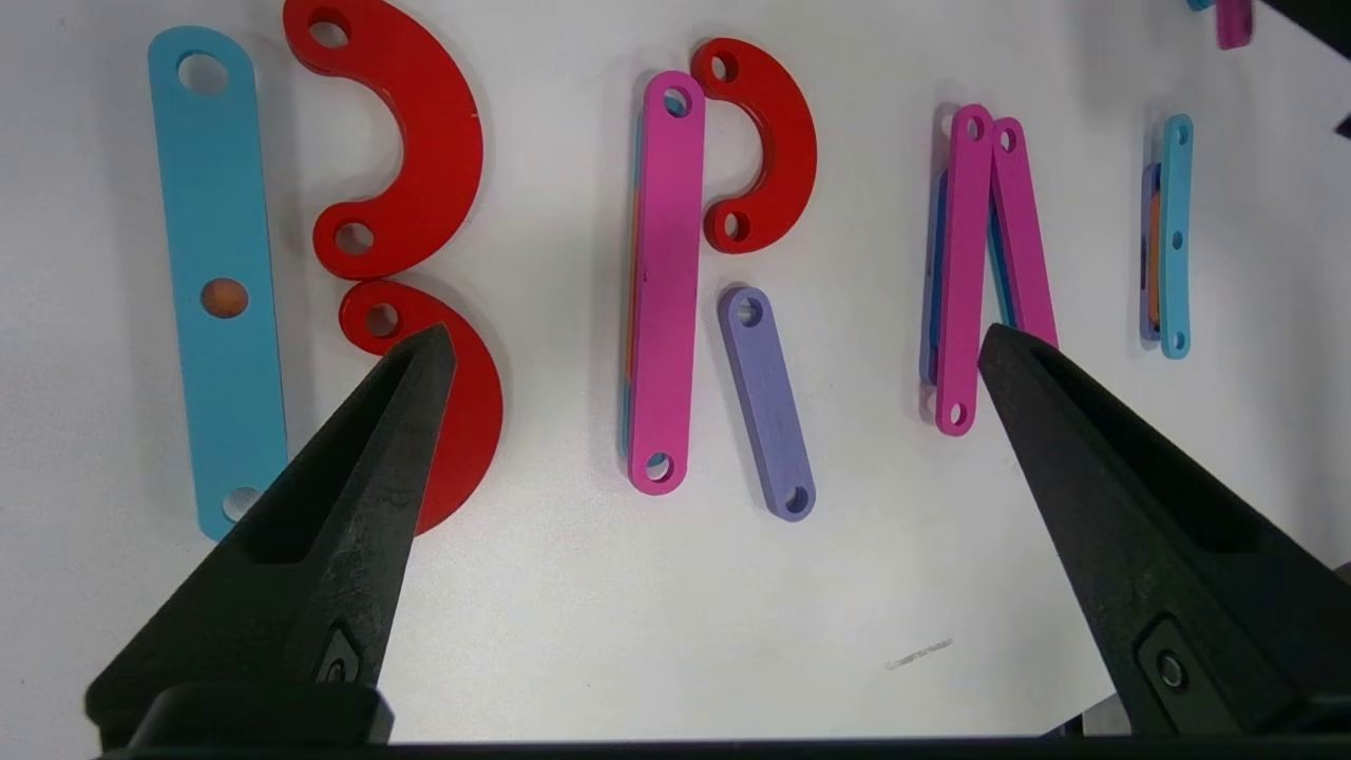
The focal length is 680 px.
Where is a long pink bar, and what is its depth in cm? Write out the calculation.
Pixel: (968, 162)
Endpoints: (952, 435), (974, 104)
Apparent size = √((974 - 952)² + (435 - 104)²) = 332 px
True size ≈ 13.0 cm
Depth = focal length · true size / apparent size = 680 · 13.0 / 332 = 26.6 cm
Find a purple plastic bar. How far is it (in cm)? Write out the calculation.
Pixel: (743, 304)
Endpoints: (738, 286), (797, 520)
Apparent size = √((797 - 738)² + (520 - 286)²) = 241 px
True size ≈ 8.7 cm
Depth = focal length · true size / apparent size = 680 · 8.7 / 241 = 24.5 cm
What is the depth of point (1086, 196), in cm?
31.7
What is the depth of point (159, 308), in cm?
16.3
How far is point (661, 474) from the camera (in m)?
0.222
